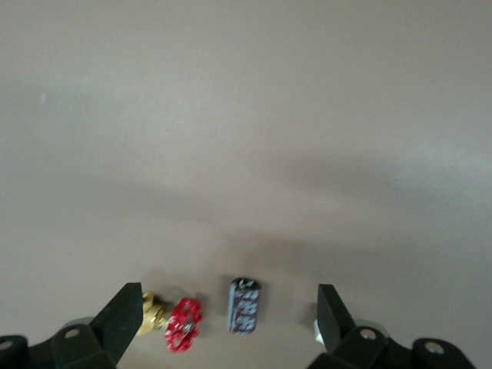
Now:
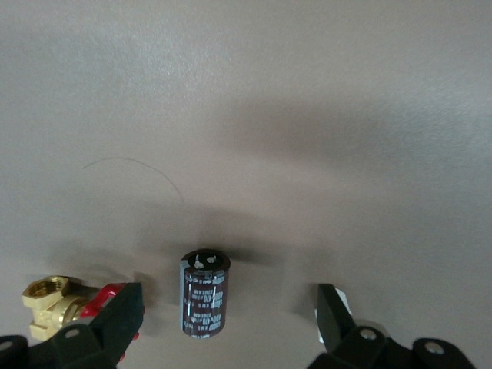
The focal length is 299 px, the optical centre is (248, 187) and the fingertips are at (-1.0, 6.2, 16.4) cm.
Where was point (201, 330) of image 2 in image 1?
[241, 329]
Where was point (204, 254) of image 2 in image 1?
[245, 279]
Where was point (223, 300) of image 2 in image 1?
[256, 309]
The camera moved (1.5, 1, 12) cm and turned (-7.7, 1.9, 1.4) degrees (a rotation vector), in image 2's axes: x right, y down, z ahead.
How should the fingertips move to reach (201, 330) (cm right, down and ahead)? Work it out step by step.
In image 1: (241, 329)
Lens distortion: small
Corrected for the turn = (241, 329) rotated by (7.7, -1.9, -1.4) degrees = (234, 283)
Disparity in y = 283 - 330 = -47 px
Pixels from centre = 283 - 187 = 96 px
Depth = (focal length * move down - pixels from centre * move ahead) / disparity = (299 * 1 - 96 * 12) / (-47) = (299 - 1152) / (-47) = -853 / (-47) = 18.1 cm
Right of the camera = (x - centre x) * depth / focal length = (201 - 248) * 18.1 / 299 = -2.8 cm
Down from the camera = (y - centre y) * depth / focal length = (330 - 187) * 18.1 / 299 = 8.7 cm
From the fingertips = (right, down, depth) - fingertips = (-2.8, 8.7, 18.1) - (-1.0, 6.2, 16.4) = (-1.8, 2.5, 1.7) cm
Between the fingers? no
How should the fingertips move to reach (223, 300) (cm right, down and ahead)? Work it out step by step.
In image 1: (256, 309)
Lens distortion: small
Corrected for the turn = (256, 309) rotated by (7.7, -1.9, -1.4) degrees = (248, 264)
Disparity in y = 264 - 300 = -36 px
Pixels from centre = 264 - 187 = 77 px
Depth = (focal length * move down - pixels from centre * move ahead) / disparity = (299 * 1 - 77 * 12) / (-36) = (299 - 924) / (-36) = -625 / (-36) = 17.4 cm
Right of the camera = (x - centre x) * depth / focal length = (223 - 248) * 17.4 / 299 = -1.5 cm
Down from the camera = (y - centre y) * depth / focal length = (300 - 187) * 17.4 / 299 = 6.6 cm
From the fingertips = (right, down, depth) - fingertips = (-1.5, 6.6, 17.4) - (-1.0, 6.2, 16.4) = (-0.5, 0.4, 1.0) cm
Between the fingers? maybe
